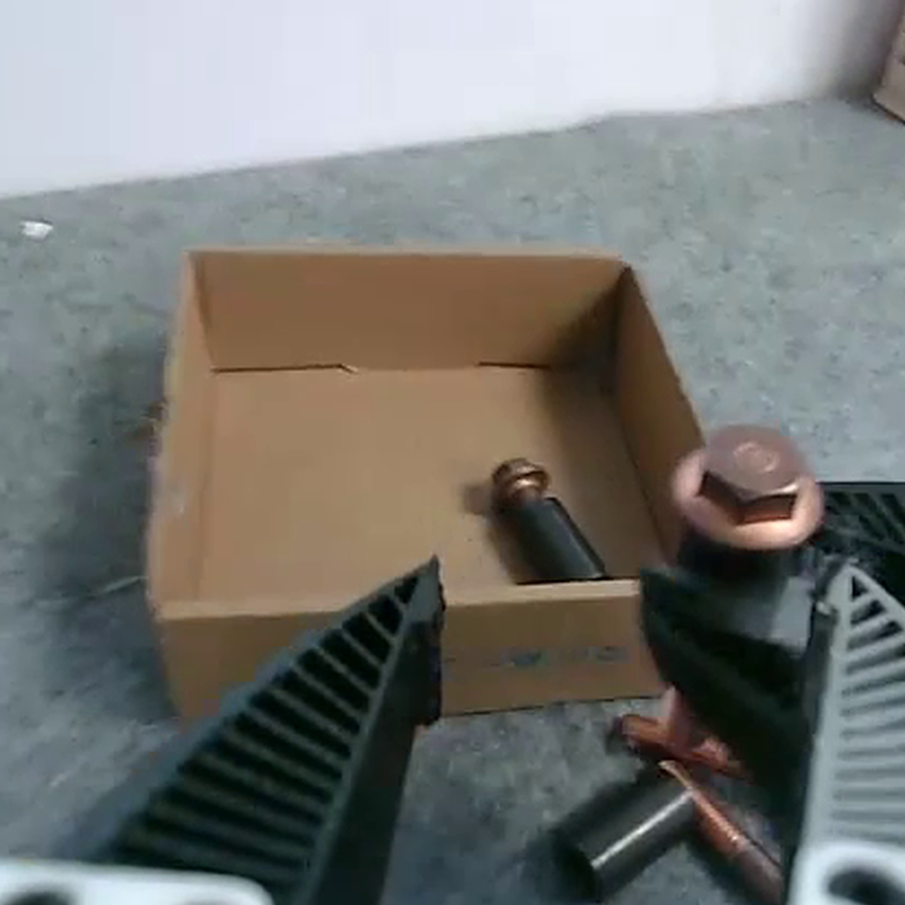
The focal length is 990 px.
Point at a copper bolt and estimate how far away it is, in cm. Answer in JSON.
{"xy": [746, 491], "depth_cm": 13.4}
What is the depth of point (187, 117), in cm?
44.6
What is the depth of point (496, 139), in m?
0.520
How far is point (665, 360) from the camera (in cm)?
32.4
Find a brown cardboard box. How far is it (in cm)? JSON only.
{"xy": [351, 386], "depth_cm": 36.7}
